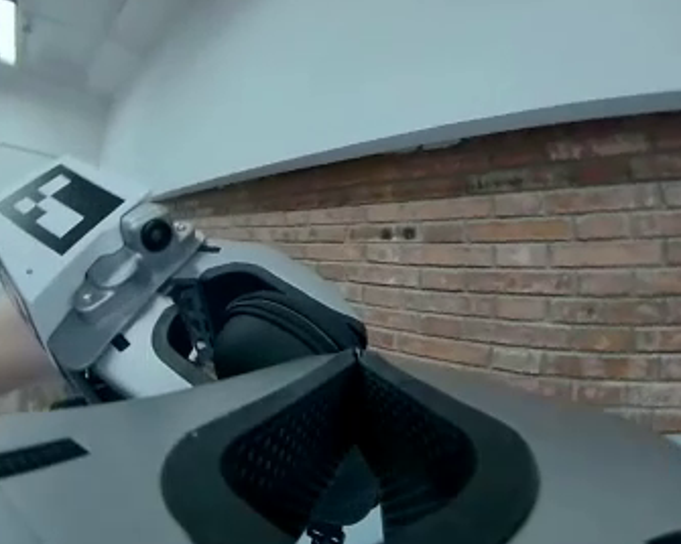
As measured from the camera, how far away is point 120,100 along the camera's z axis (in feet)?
7.838

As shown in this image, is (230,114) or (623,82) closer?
(623,82)

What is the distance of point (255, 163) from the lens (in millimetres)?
1065

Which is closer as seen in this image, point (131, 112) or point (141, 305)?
point (141, 305)

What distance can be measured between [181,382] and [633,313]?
0.730 m

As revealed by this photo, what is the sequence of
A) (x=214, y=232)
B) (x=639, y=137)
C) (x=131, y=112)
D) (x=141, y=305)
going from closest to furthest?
(x=141, y=305) < (x=639, y=137) < (x=214, y=232) < (x=131, y=112)

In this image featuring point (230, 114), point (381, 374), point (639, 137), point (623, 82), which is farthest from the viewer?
point (230, 114)

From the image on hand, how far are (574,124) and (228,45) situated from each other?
1.537m

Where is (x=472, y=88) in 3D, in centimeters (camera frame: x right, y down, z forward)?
(28.6, -39.1, 55.0)

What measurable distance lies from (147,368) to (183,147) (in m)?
1.681

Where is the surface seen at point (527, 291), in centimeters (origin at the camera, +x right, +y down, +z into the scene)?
(40.5, 5.5, 61.2)

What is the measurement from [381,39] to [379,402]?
2.995 feet

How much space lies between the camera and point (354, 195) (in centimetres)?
90.8

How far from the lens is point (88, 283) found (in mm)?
133

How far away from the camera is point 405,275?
807 millimetres

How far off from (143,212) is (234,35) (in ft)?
5.224

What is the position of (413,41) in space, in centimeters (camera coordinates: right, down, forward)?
(18.4, -58.5, 63.3)

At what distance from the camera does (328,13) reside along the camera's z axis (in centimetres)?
82.3

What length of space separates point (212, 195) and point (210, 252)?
1480 millimetres

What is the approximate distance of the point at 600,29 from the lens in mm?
357

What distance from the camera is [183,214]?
1733 mm

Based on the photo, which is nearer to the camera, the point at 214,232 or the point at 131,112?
the point at 214,232

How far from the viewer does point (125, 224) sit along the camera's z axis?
144 millimetres
